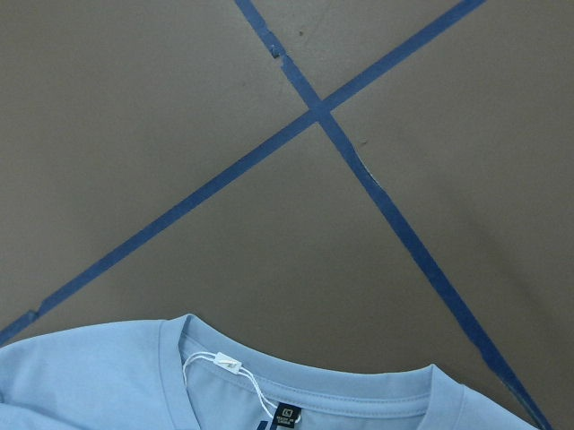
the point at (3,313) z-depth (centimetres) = 32.5
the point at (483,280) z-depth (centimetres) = 24.8
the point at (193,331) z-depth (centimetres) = 28.5
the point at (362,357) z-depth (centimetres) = 25.8
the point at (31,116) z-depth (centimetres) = 34.8
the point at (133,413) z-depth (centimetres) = 28.8
